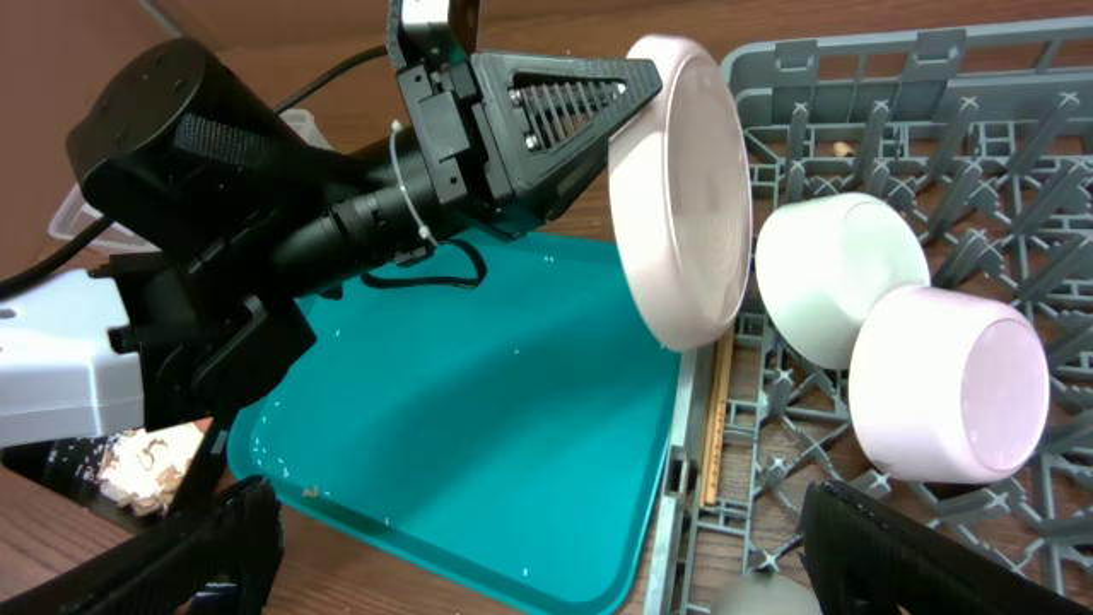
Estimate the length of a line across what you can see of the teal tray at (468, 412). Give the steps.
Actual size ≈ 30.3 cm
Opposite edges: (409, 559), (549, 236)
Size in the image = √((549 - 409)² + (559 - 236)²) = 352 px
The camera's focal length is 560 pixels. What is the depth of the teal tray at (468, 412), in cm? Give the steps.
Distance = focal length × actual size / size in the image = 560 × 30.3 / 352 = 48.2 cm
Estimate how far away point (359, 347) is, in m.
0.554
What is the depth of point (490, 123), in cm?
22.9
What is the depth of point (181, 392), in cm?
25.0
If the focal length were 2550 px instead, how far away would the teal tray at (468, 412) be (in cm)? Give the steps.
Distance = focal length × actual size / size in the image = 2550 × 30.3 / 352 = 219.5 cm
